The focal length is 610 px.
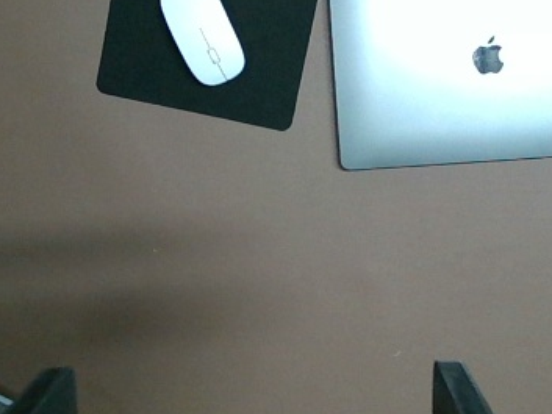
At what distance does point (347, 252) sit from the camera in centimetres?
63.7

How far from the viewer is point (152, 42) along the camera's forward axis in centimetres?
60.9

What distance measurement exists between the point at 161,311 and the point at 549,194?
1.387 feet

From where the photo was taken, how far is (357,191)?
62.4 centimetres

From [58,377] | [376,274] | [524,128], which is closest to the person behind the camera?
[58,377]

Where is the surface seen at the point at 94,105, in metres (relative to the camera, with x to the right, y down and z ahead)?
(-0.188, -0.106, 0.628)

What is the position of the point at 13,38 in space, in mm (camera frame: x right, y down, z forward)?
(-272, -175, 621)

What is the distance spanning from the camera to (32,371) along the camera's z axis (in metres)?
0.688

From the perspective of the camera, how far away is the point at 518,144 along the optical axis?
596 mm

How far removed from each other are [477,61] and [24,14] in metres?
0.464

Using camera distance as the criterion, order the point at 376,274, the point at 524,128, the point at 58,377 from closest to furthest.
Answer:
the point at 58,377 → the point at 524,128 → the point at 376,274

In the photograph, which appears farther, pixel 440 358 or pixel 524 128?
pixel 440 358

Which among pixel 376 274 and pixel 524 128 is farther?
pixel 376 274

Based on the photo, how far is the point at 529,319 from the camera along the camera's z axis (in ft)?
2.083

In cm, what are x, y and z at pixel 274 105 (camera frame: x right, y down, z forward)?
(-0.1, -10.4, 61.3)

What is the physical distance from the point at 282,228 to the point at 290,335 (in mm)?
115

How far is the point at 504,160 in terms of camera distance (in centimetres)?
60.6

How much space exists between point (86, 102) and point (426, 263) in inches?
15.36

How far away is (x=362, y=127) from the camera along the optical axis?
0.606m

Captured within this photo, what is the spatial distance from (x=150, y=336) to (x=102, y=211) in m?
0.144

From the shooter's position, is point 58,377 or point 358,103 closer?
point 58,377

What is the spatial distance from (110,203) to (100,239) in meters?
0.040

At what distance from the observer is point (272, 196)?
2.073 feet
